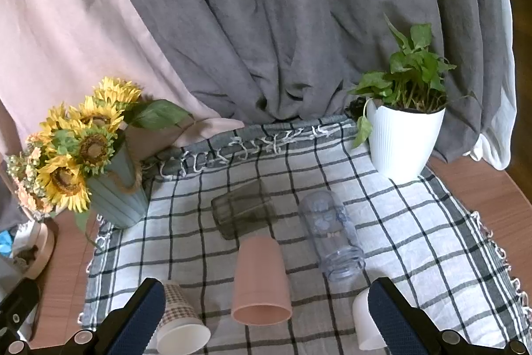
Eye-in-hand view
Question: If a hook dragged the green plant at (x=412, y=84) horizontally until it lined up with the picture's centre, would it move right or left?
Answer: Left.

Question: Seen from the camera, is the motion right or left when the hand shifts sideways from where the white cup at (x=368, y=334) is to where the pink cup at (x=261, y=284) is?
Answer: Left.

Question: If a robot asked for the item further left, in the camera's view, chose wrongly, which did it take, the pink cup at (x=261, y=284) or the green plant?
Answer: The green plant.

